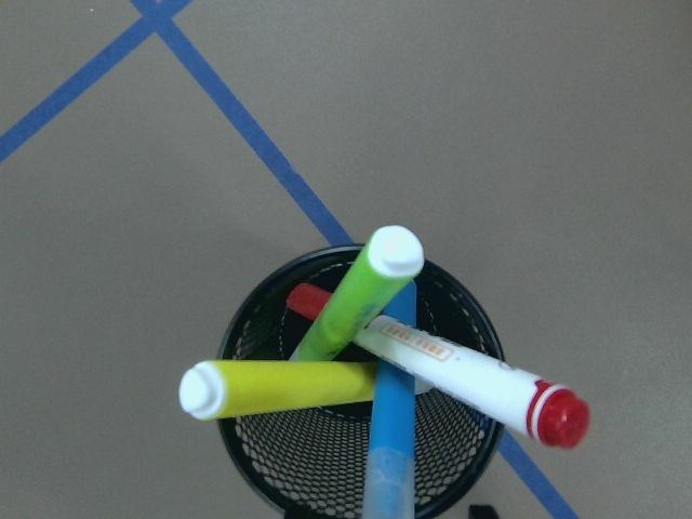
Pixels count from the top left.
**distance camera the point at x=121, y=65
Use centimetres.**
25.0 centimetres

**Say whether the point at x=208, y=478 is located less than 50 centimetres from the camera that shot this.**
yes

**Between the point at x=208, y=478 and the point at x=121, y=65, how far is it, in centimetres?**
21.1 centimetres

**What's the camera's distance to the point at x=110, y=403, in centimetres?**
25.0 centimetres

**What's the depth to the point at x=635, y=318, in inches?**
9.7 inches

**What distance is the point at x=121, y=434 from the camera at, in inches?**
9.8 inches

